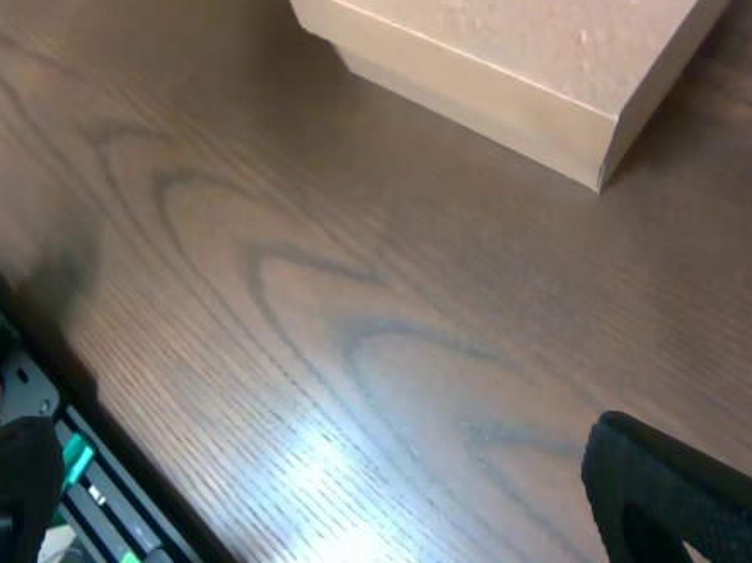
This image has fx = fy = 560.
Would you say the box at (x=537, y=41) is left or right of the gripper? Easy: right.
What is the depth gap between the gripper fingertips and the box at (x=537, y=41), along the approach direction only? Still 19.1 centimetres.
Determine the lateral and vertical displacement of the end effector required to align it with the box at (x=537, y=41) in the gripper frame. You'd move 9.6 centimetres right and 5.5 centimetres up.
